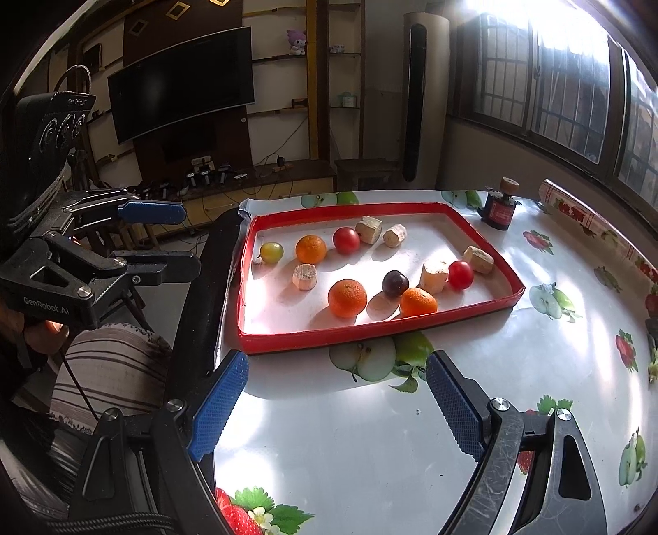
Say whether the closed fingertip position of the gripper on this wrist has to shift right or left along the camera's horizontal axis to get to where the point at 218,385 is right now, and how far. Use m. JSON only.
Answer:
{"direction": "left", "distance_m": 0.046}

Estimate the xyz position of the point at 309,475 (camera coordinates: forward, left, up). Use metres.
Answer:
(0.137, 0.018, -0.132)

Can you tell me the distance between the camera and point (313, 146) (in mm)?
1907

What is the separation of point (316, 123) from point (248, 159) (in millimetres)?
638

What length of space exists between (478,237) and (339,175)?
1472mm

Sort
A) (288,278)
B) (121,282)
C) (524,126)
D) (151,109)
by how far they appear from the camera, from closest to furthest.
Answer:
(121,282) → (288,278) → (524,126) → (151,109)

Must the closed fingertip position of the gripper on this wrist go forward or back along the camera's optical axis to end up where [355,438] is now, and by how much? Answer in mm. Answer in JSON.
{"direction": "forward", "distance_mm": 30}

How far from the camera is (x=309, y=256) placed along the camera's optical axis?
0.28m

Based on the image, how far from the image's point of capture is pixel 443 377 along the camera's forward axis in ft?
0.31

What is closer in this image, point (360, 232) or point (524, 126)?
point (360, 232)

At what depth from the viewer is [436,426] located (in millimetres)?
161

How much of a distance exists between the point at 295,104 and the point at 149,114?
1.24 meters

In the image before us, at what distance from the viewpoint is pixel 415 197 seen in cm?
40.9

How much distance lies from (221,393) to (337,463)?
112 millimetres

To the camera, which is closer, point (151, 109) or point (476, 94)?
point (151, 109)

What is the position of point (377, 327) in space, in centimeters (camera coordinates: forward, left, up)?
(20.0, -3.4, -3.5)

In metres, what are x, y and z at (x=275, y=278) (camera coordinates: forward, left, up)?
(0.279, 0.067, 0.005)

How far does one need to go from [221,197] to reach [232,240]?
156.1 cm

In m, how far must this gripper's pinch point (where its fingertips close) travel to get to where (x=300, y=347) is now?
0.08

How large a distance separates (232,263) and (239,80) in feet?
6.37

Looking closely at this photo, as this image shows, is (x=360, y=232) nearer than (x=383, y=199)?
Yes

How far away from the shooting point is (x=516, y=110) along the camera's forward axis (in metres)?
1.16

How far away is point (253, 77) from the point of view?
1.41 metres

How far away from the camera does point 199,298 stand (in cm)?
25.1

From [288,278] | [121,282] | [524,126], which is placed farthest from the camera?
[524,126]

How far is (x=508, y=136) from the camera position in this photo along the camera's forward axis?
46.89 inches

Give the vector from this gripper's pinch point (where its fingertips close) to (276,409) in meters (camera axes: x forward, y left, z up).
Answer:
(0.045, 0.046, -0.061)
